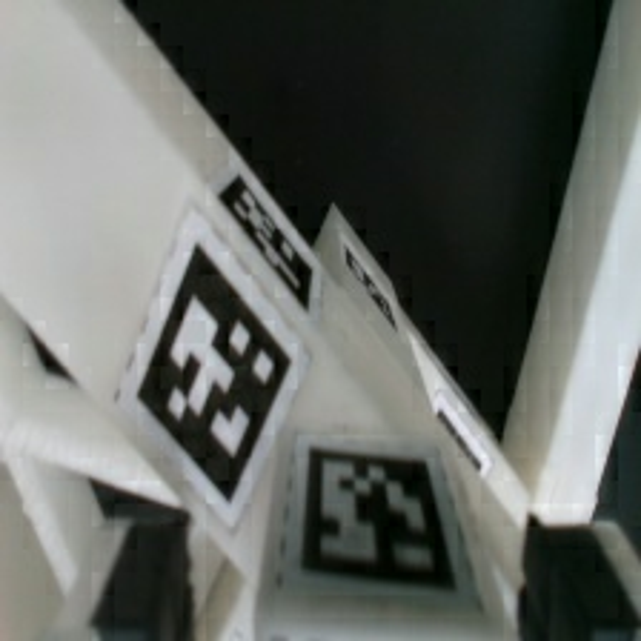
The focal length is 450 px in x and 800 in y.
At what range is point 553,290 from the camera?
0.17 m

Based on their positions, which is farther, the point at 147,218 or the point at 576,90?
the point at 576,90

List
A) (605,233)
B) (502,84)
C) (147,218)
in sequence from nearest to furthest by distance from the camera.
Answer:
1. (147,218)
2. (605,233)
3. (502,84)

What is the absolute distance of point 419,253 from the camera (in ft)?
0.58

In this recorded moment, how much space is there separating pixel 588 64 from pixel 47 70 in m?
0.17

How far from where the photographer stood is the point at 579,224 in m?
0.16

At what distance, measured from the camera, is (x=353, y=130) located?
170 mm

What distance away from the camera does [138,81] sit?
78 mm

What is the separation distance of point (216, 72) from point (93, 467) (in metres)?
0.10

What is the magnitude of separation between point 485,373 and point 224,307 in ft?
0.45

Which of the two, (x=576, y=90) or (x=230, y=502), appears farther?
(x=576, y=90)

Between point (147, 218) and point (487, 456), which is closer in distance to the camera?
point (147, 218)

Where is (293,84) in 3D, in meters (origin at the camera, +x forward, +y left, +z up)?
(0.168, 0.012, 0.048)

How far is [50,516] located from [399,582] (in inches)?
3.02

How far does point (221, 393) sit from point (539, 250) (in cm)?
14.3

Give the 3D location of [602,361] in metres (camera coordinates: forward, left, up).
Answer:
(0.150, -0.092, -0.009)

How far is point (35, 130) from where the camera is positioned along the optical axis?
0.07 metres

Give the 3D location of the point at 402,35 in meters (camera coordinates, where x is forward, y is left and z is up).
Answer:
(0.165, -0.028, 0.057)

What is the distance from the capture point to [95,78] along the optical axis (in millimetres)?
72

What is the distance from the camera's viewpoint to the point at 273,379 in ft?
0.26

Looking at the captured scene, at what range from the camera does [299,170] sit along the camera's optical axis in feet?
0.57

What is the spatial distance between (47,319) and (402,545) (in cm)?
6.3

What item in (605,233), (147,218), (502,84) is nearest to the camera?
(147,218)
